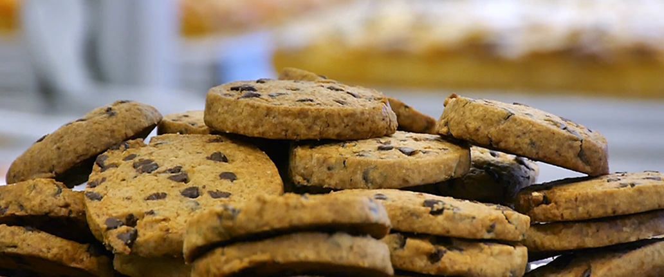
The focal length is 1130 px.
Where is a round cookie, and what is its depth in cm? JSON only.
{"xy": [284, 219], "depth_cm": 35.4}
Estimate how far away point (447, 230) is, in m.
0.398
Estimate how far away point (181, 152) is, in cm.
47.6
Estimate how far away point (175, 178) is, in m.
0.450
